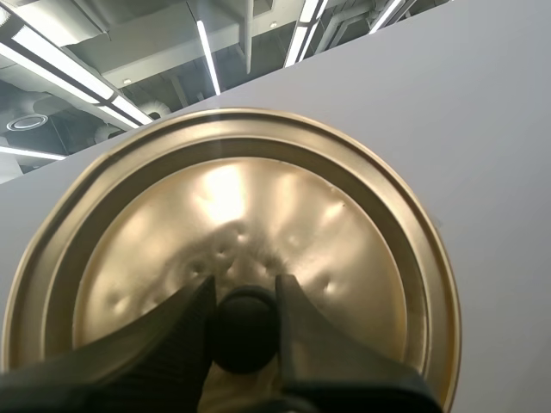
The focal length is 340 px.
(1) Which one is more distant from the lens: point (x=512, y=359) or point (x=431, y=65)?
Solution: point (x=431, y=65)
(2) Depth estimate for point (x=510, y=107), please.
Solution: 36.0 cm
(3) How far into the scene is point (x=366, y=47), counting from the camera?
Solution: 36.5 cm
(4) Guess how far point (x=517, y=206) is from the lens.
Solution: 34.4 cm
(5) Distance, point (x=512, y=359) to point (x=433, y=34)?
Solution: 34.8 cm
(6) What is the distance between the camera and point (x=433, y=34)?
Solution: 37.3 cm
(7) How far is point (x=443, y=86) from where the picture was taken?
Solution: 36.2 cm
